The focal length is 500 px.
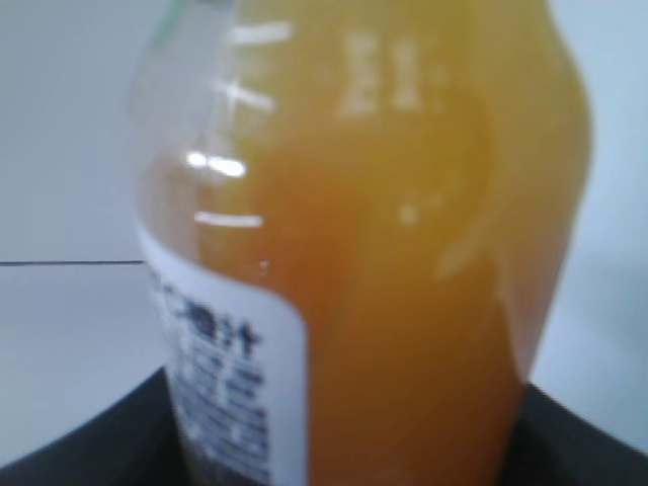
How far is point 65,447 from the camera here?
0.228 feet

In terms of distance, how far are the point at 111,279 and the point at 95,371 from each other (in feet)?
0.206

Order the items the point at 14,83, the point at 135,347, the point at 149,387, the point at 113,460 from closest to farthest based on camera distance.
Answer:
the point at 113,460, the point at 149,387, the point at 14,83, the point at 135,347

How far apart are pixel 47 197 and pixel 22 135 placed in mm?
41

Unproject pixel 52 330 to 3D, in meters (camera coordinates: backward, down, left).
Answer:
(-0.337, 0.068, 0.185)

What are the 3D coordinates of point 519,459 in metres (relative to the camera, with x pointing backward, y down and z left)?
(-0.068, 0.031, -0.026)

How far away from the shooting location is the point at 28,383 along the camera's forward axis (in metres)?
0.327

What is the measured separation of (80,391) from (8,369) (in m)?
0.046

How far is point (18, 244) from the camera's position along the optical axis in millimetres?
323

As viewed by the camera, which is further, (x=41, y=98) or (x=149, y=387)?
(x=41, y=98)

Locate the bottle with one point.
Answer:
(405,305)

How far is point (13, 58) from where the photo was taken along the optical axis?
292 millimetres

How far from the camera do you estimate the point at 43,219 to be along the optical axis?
32.5cm

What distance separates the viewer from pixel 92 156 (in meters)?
0.326

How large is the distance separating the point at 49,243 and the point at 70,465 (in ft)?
1.005

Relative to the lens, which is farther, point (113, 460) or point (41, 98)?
point (41, 98)

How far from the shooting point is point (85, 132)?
0.320 m

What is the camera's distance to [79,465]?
6.5cm
